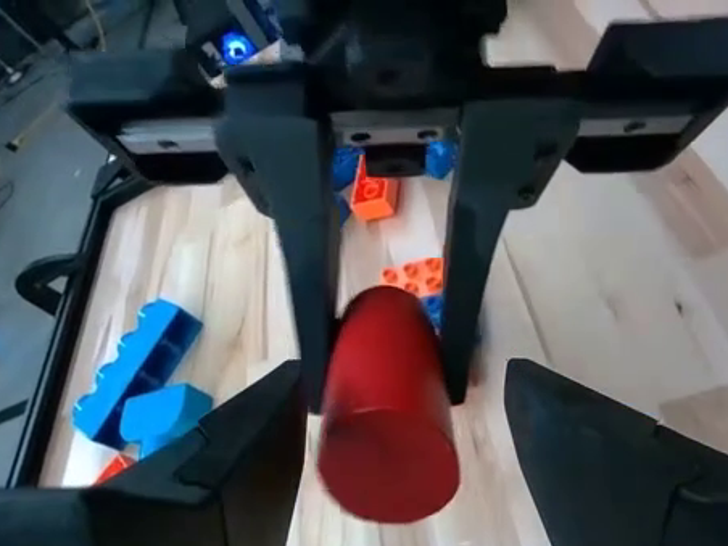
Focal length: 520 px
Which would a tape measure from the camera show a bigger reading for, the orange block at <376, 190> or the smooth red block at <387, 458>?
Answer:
the orange block
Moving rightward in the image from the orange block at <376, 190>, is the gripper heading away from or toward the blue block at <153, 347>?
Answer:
away from
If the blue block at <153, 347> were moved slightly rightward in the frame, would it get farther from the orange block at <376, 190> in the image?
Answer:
no
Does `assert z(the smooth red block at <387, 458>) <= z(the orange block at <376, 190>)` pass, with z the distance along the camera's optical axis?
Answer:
yes
